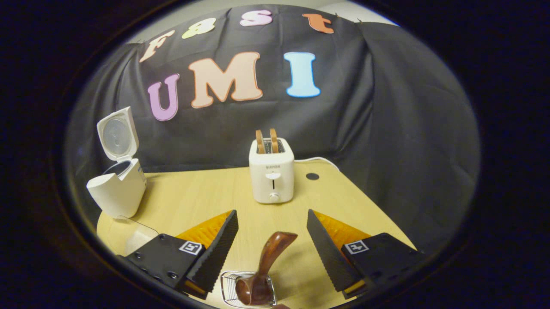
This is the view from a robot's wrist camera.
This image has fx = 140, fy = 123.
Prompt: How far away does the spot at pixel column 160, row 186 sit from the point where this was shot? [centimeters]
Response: 44.5 cm.

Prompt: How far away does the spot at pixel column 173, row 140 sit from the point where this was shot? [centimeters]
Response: 59.8 cm.

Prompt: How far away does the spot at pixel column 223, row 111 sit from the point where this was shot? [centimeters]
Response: 59.6 cm.

